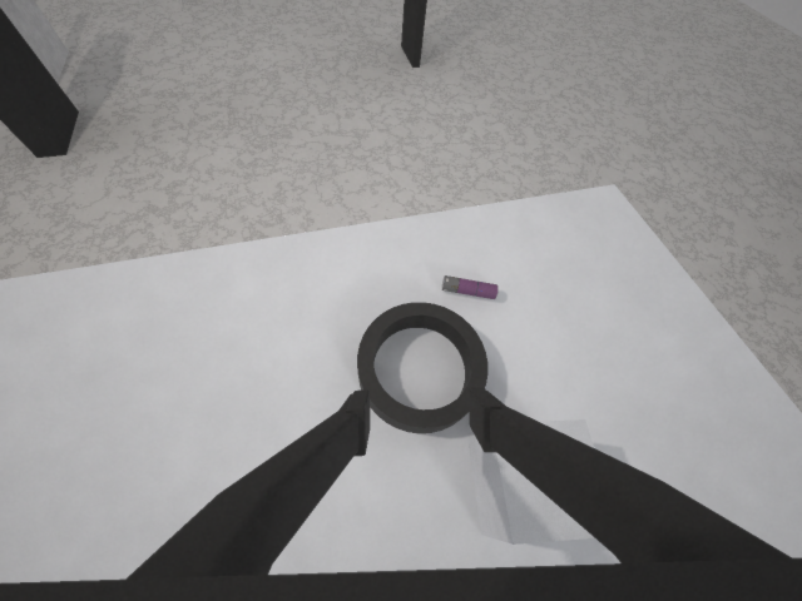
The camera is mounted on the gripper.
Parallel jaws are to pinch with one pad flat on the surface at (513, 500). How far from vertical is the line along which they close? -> about 1 degree
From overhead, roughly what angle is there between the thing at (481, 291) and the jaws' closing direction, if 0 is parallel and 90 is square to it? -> about 11 degrees
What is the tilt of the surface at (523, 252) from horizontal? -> about 0 degrees
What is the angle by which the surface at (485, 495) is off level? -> about 90 degrees
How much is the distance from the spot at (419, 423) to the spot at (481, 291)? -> about 13 cm
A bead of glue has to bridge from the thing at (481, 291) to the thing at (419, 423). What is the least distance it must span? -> about 3 cm
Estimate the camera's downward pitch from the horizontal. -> about 59 degrees
